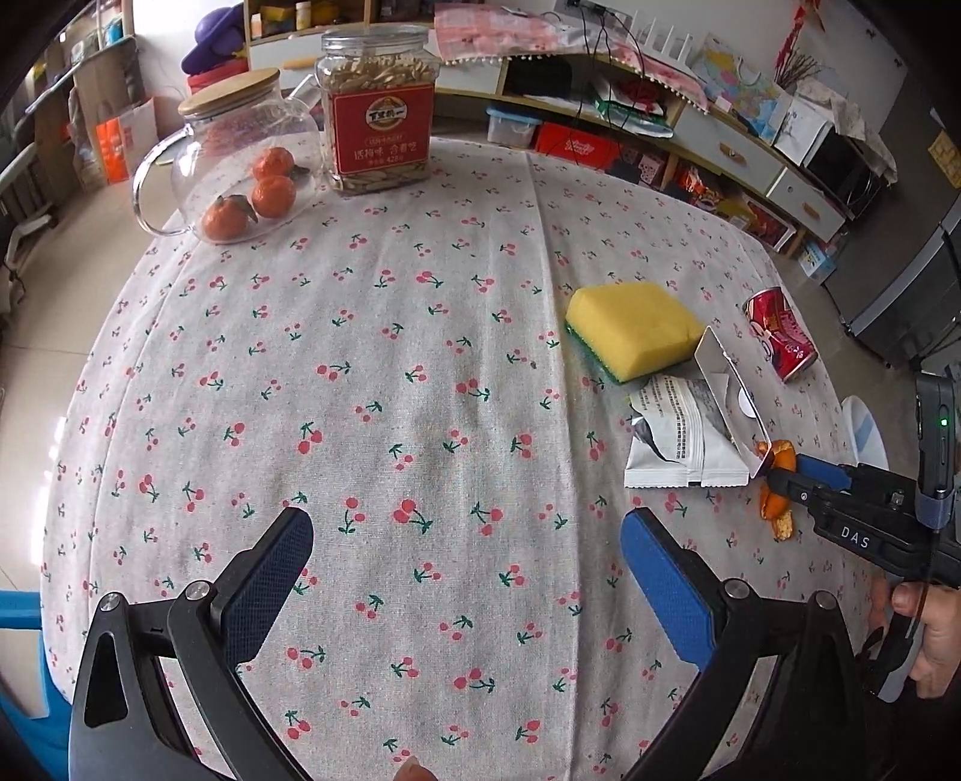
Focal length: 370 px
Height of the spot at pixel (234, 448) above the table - 0.000 m
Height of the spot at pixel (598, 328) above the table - 0.025 m
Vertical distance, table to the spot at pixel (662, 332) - 0.030 m
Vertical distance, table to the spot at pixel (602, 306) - 0.030 m
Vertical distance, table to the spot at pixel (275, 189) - 0.027 m
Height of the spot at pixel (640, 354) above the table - 0.031 m
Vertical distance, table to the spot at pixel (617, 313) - 0.030 m
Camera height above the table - 0.174 m
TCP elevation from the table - 0.043 m
